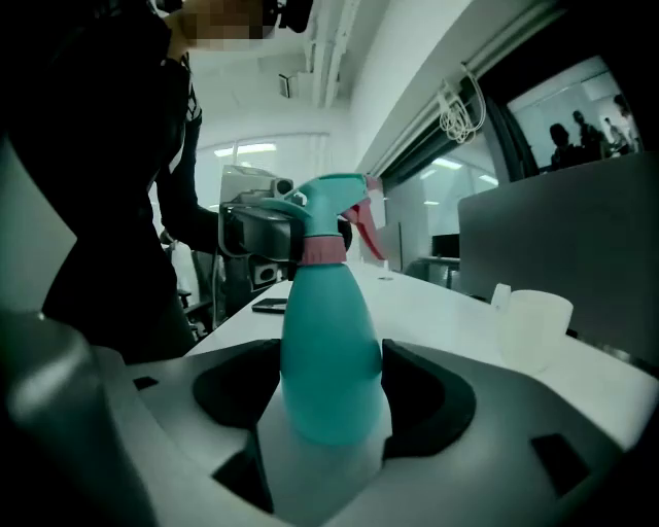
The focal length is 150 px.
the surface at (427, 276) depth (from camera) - 176.2 cm.
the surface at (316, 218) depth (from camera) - 8.7 cm.
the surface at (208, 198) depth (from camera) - 150.4 cm.
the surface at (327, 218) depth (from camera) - 8.9 cm.
